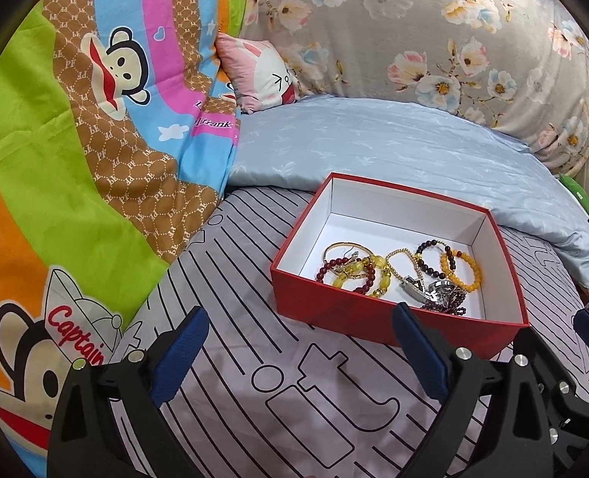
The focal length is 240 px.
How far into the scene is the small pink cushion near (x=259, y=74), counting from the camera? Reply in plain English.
Depth: 0.689m.

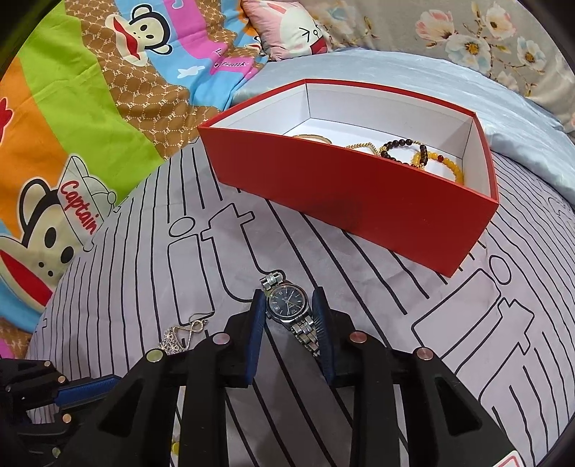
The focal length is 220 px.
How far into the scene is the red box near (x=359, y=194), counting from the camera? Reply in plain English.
Depth: 0.120m.

